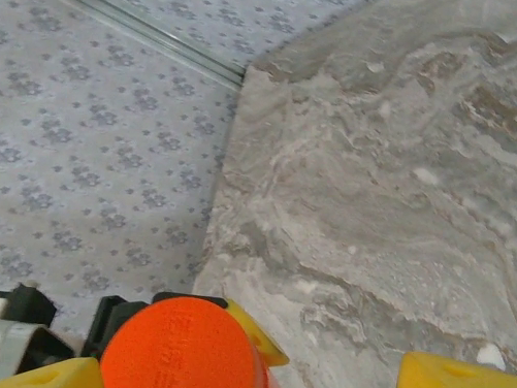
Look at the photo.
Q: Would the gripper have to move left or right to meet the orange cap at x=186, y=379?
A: left
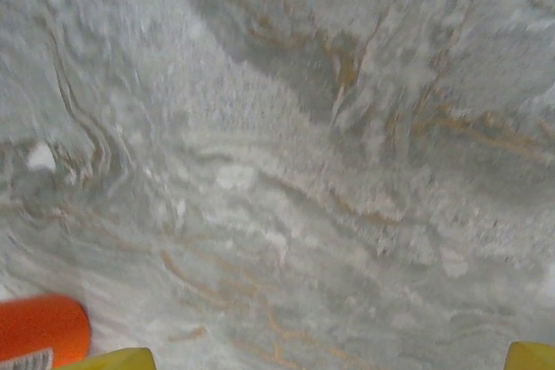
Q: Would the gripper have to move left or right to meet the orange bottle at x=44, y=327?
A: left
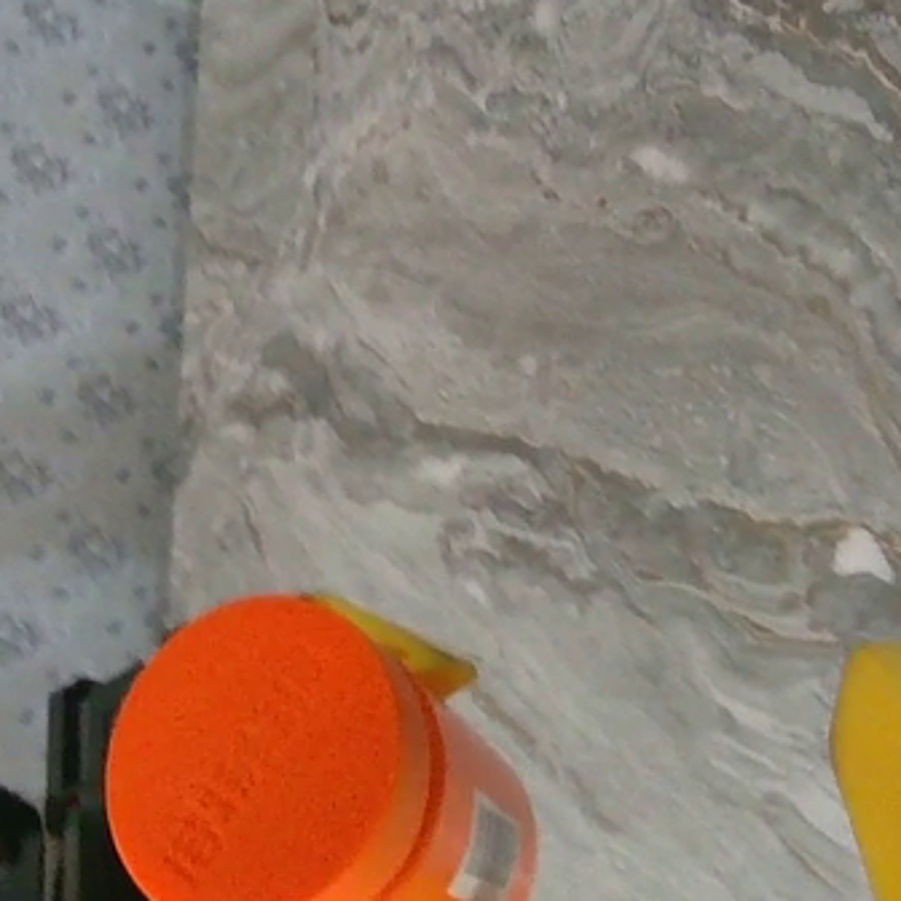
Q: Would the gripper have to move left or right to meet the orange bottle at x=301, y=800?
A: left
